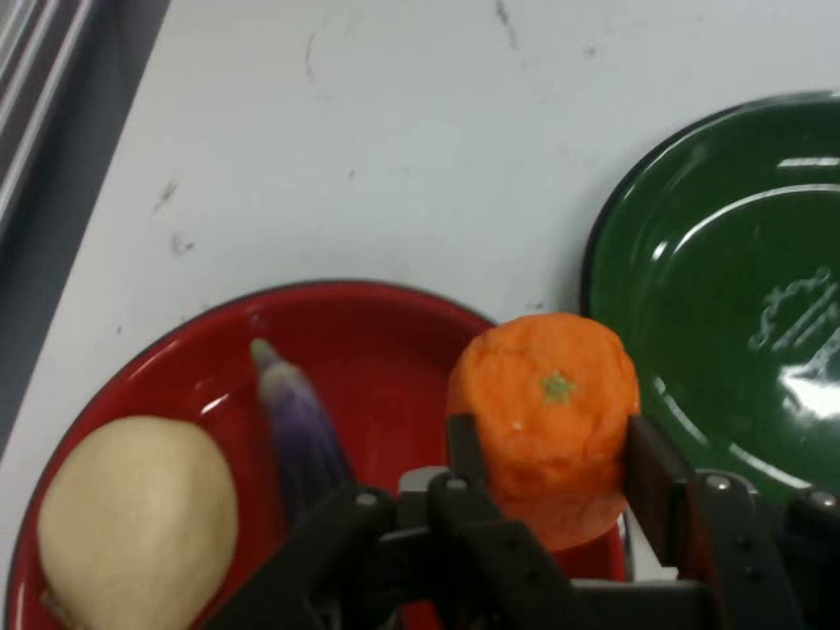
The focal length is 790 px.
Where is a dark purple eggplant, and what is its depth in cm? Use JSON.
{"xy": [305, 441], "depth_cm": 32.3}
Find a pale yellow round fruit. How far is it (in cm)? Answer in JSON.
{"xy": [139, 519], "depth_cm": 29.1}
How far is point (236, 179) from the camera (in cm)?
43.7
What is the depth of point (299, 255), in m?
0.409
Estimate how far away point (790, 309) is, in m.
0.355
